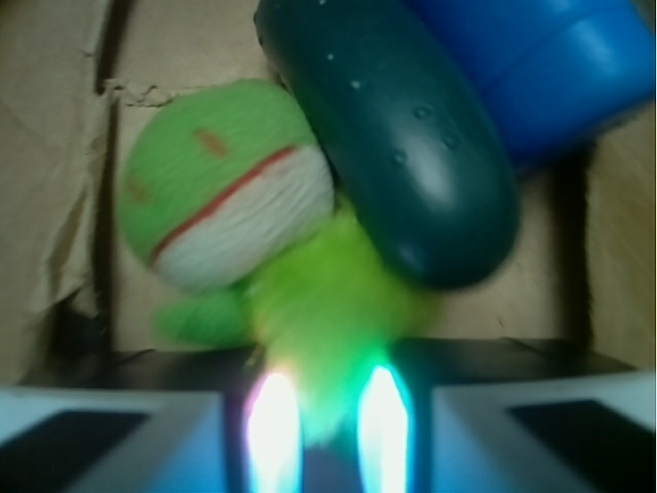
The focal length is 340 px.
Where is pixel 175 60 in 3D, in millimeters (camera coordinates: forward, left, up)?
(77, 32, 45)

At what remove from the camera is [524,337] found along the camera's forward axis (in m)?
0.073

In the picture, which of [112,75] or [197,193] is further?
[112,75]

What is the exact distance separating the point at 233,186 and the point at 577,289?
7.8 centimetres

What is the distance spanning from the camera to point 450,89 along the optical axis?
0.045 metres

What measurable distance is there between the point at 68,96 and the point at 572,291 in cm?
12.6

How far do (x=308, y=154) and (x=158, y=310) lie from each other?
1.78 inches

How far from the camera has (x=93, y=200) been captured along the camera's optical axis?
0.229 ft

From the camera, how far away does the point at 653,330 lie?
0.220 feet

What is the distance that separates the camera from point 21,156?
75 mm

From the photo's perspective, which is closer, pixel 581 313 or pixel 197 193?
pixel 197 193

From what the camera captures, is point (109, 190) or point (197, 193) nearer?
point (197, 193)

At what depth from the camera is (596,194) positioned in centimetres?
7.0

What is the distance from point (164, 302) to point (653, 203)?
0.114 meters

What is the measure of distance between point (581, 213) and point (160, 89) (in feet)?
0.336

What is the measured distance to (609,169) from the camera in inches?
2.82

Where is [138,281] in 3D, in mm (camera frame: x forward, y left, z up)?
(72, 38, -7)

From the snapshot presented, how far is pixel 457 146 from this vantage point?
4.4cm

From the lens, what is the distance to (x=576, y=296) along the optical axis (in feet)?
0.240

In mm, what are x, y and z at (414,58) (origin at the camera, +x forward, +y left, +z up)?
(45, -14, 27)

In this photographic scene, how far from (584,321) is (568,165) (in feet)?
0.119
